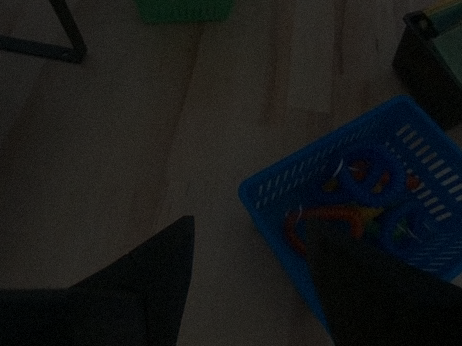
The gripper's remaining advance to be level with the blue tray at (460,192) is eleven centimetres.
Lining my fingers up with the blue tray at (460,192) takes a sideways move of sixteen centimetres to the right.
